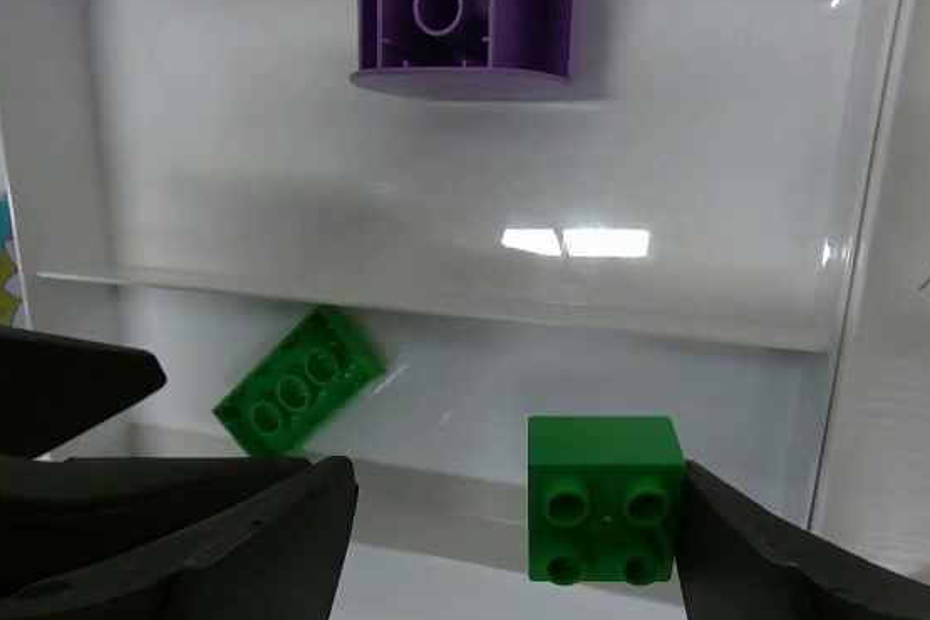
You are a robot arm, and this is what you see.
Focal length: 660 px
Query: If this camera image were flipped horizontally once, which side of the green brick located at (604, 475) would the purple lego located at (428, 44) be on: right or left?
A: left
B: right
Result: B: right
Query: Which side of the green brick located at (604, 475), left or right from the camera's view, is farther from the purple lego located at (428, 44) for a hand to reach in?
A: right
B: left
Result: A: right
